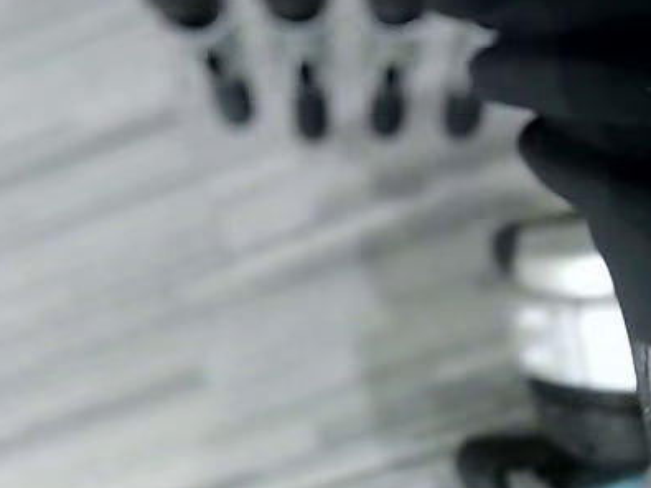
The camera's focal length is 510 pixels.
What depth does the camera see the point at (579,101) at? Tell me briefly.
That's 7.6 cm.
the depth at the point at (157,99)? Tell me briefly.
The point at (157,99) sits about 60.0 cm away.
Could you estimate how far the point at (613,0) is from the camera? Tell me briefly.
Depth: 7.1 cm.
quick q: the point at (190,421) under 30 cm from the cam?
nope
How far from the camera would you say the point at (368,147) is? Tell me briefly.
Its depth is about 57.1 cm.
